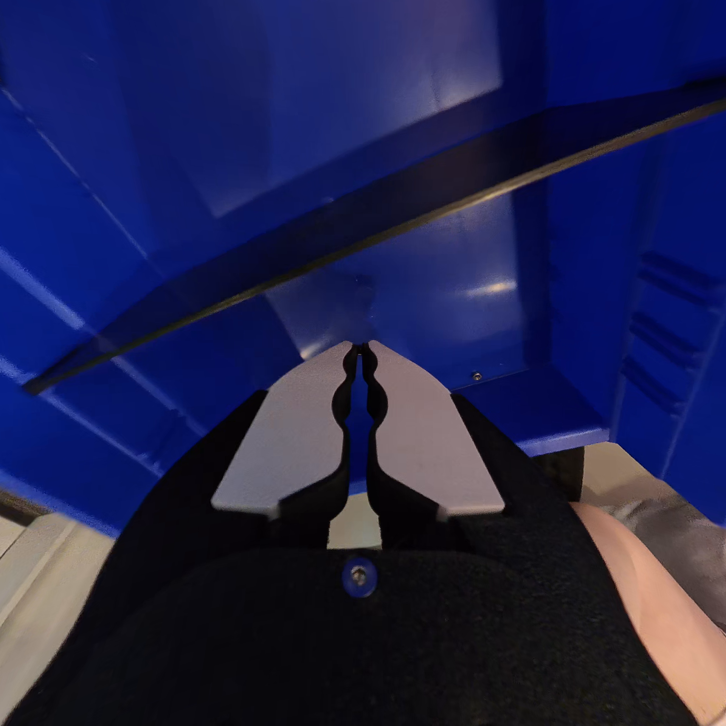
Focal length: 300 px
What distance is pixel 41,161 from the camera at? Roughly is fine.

12 cm

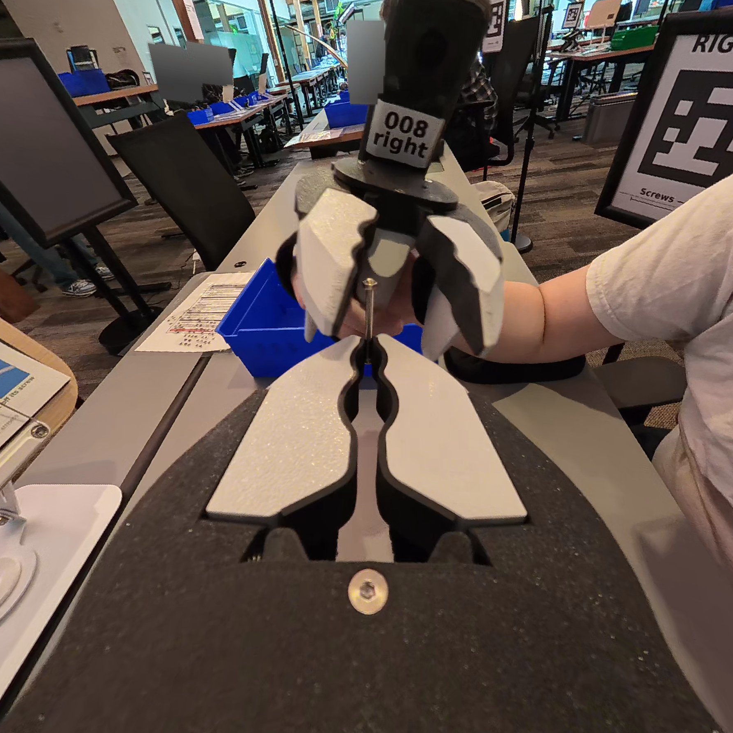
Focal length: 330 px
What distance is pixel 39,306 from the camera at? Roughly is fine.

249 cm

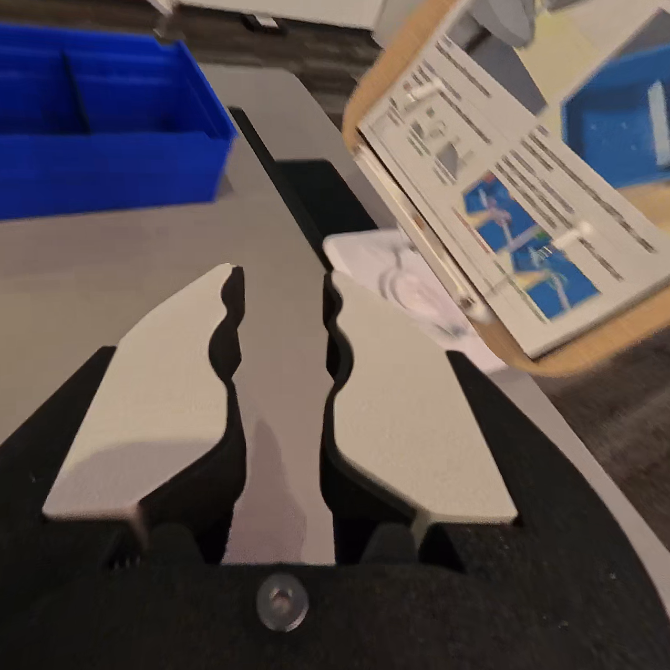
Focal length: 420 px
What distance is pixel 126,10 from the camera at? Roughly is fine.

217 cm

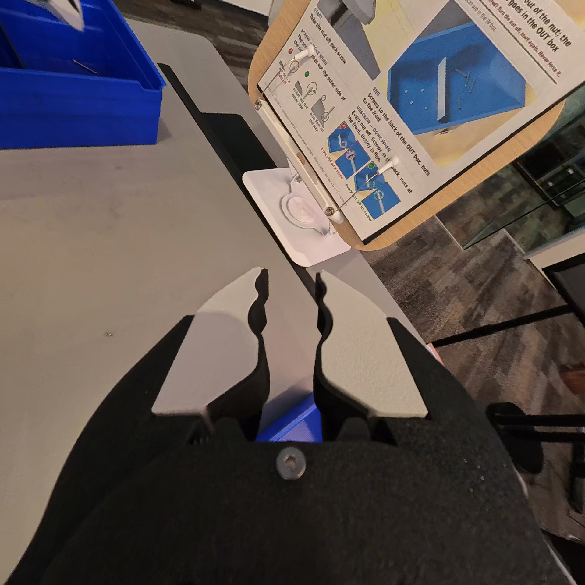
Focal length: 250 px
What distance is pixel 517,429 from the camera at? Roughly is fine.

146 cm

